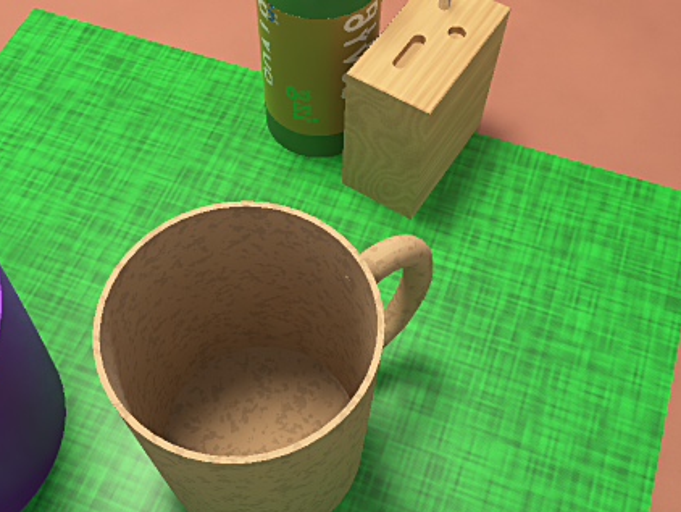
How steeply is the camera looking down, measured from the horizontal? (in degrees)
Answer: About 59°
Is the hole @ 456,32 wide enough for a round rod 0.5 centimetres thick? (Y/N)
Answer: Y
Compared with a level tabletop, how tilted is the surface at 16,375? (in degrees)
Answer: About 87°
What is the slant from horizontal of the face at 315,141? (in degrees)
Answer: About 89°
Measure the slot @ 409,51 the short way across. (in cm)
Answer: About 0.5 centimetres
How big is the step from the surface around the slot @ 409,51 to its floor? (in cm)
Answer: About 0.4 centimetres
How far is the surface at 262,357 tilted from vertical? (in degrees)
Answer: About 90°
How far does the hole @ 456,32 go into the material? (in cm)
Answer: About 0.3 centimetres
